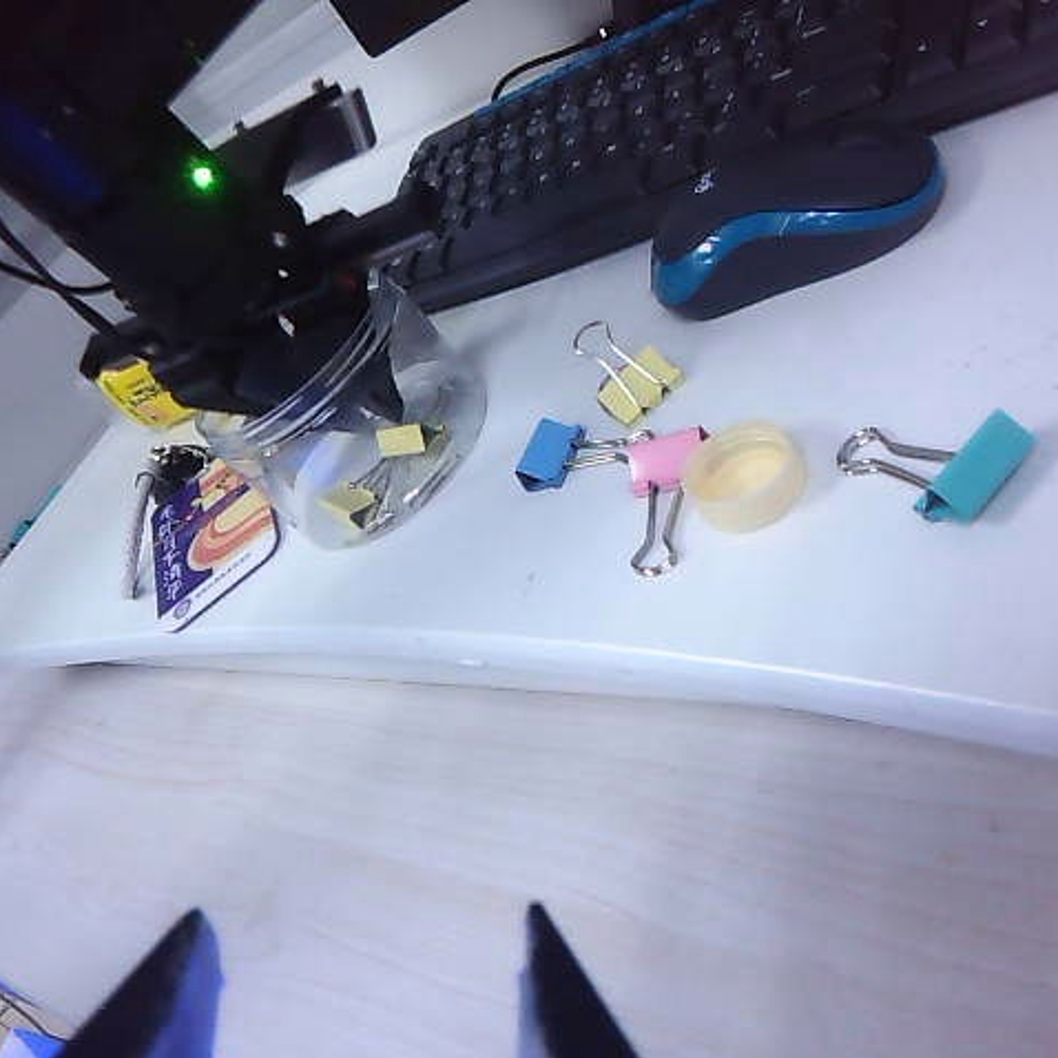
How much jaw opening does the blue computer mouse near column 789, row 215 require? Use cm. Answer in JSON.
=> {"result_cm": 4.7}
